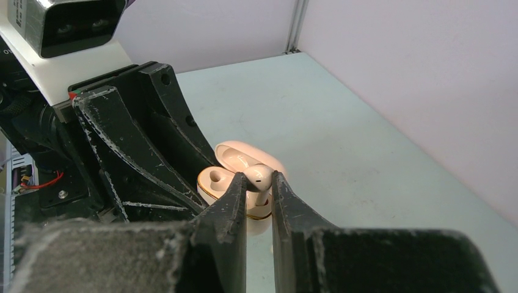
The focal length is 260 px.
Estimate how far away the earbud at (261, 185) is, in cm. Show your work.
Physical size ≈ 2.1 cm
Edge pixels: (256, 165), (266, 201)
Size in pixels = sqrt((266 - 256)^2 + (201 - 165)^2) = 37 px
Depth = focal length * physical size / size in pixels = 260 * 2.1 / 37 = 14.8 cm
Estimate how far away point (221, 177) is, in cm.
16.9
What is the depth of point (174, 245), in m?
0.034
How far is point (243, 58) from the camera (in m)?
0.958
